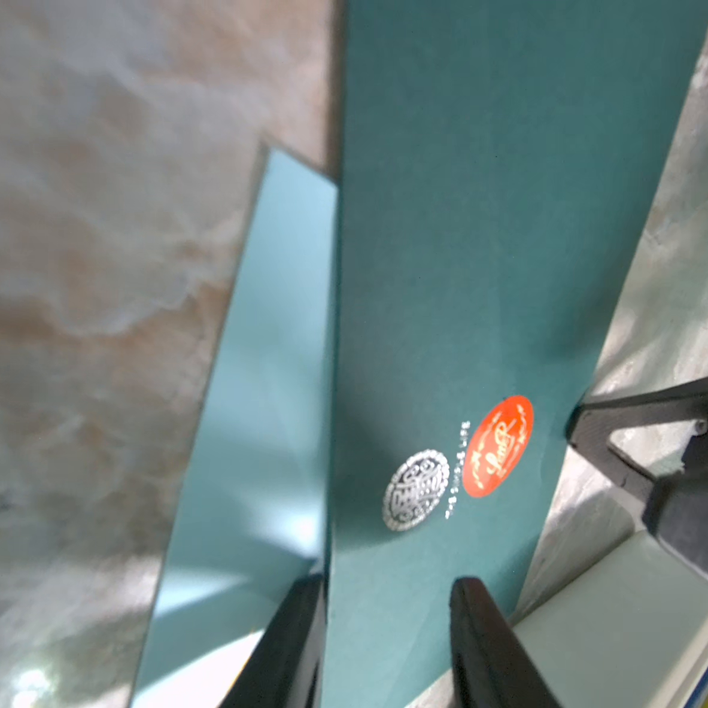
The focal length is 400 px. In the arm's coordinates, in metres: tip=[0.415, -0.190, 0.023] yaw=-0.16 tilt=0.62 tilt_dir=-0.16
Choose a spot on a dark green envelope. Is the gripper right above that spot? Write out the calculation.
Dark green envelope: pixel (514, 106)
Spot straight below the gripper: (346, 538)
Offset right in the picture ≈ 0.036 m
Offset up in the picture ≈ 0.094 m
Picture right, in the arm's axes = (cos(yaw), sin(yaw)) = (cos(-0.16), sin(-0.16)) = (0.987, -0.159)
Picture up, in the arm's axes = (-sin(yaw), cos(yaw)) = (0.159, 0.987)
Move = offset right × picture right + offset up × picture up = 0.036 × (0.987, -0.159) + 0.094 × (0.159, 0.987) = (0.050, 0.087) m
New position = tip + move = (0.415, -0.190) + (0.050, 0.087) = (0.465, -0.103) m
Distance to move = √(0.050² + 0.087²) = 0.100 m
Lined up (within 0.02 m)? 0.100 ≥ 0.02, so no
